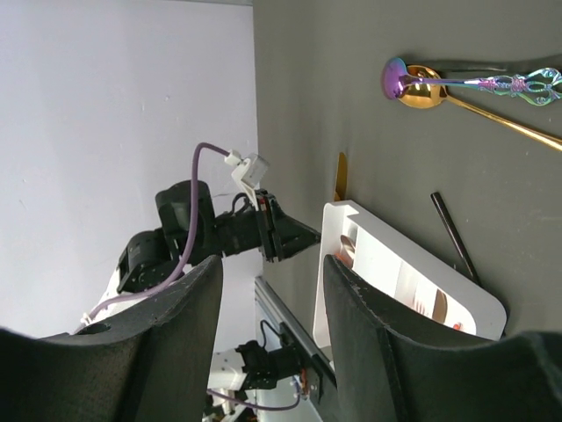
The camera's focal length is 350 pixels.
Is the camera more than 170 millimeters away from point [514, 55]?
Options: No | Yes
Yes
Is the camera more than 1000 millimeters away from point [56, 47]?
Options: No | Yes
No
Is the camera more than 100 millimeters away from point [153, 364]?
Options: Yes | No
No
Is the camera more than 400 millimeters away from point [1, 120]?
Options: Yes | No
Yes
